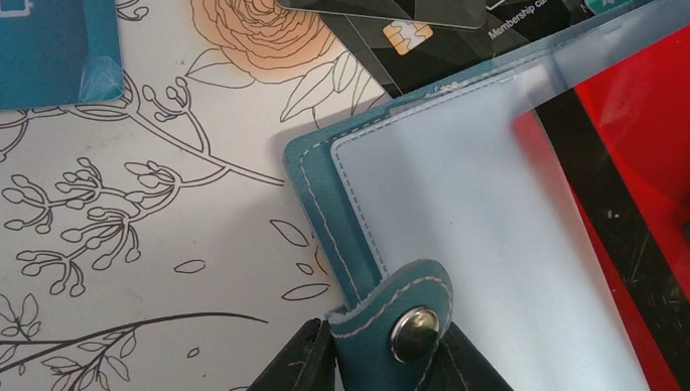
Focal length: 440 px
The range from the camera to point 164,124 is 11 cm.
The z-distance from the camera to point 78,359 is 10 cm.
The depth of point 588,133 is 10 cm.
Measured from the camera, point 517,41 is 11 cm away.
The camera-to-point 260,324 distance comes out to 10 cm.
